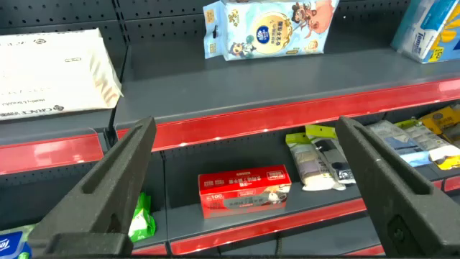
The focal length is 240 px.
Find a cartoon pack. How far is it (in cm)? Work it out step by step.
Position in the image: (262, 28)
Opposite edges: (206, 30), (328, 30)
Size in pixels = 328 - 206 = 122 px
True size ≈ 23.6 cm
Distance from the camera = focal length × true size / size in pixels = 240 × 23.6 / 122 = 46.4 cm
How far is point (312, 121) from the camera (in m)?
0.391
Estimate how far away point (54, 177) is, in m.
0.803
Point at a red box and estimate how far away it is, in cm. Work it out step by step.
Position in the image: (246, 191)
Opposite edges: (200, 197), (290, 185)
Size in pixels = √((290 - 200)² + (197 - 185)²) = 91 px
True size ≈ 23.7 cm
Distance from the camera = focal length × true size / size in pixels = 240 × 23.7 / 91 = 62.5 cm
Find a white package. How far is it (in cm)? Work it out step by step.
Position in the image: (60, 79)
Opposite edges: (54, 33), (61, 112)
Size in pixels = √((61 - 54)² + (112 - 33)²) = 79 px
True size ≈ 11.1 cm
Distance from the camera = focal length × true size / size in pixels = 240 × 11.1 / 79 = 33.7 cm
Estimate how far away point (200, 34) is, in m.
0.578
